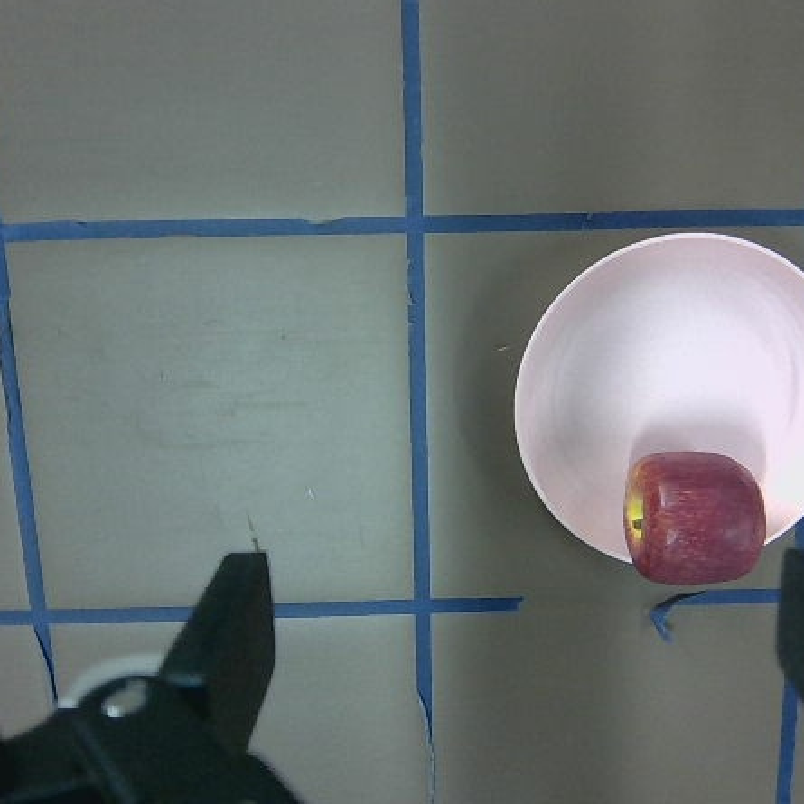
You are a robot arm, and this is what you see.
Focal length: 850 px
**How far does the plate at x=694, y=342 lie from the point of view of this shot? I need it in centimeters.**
49.1

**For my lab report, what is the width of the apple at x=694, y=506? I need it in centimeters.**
7.4

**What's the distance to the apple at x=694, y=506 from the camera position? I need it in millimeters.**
439

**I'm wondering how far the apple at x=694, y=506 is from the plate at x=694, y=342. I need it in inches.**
4.0

